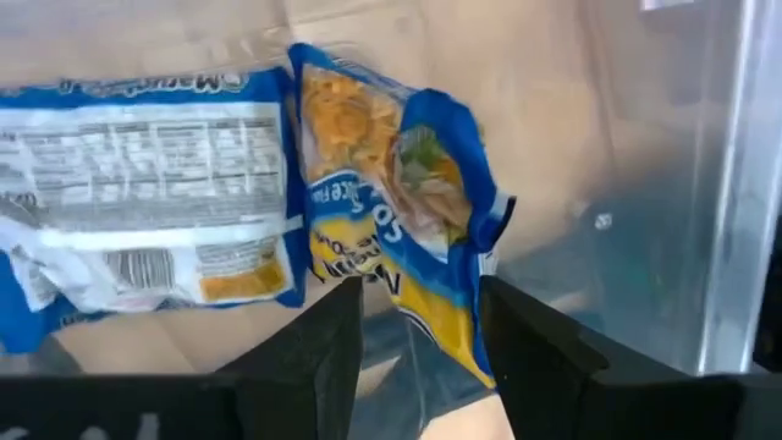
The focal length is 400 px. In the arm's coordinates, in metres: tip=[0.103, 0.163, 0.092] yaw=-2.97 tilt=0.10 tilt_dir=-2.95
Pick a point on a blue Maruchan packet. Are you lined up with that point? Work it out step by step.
Blue Maruchan packet: at (408, 208)
Going straight down, the gripper lands at: (417, 264)
Error right in the image ≈ -0.001 m
Error up in the image ≈ 0.015 m
Image right, in the arm's axes = (cos(yaw), sin(yaw)) = (cos(-2.97), sin(-2.97)) = (-0.985, -0.171)
Image up, in the arm's axes = (-sin(yaw), cos(yaw)) = (0.171, -0.985)
Move = error right × image right + error up × image up = -0.001 × (-0.985, -0.171) + 0.015 × (0.171, -0.985) = (0.004, -0.015) m
Goal = tip + move = (0.103, 0.163) + (0.004, -0.015) = (0.107, 0.148) m
Distance to move = √(0.004² + (-0.015)²) = 0.016 m
Lined up (within 0.02 m)? 0.016 < 0.02, so yes
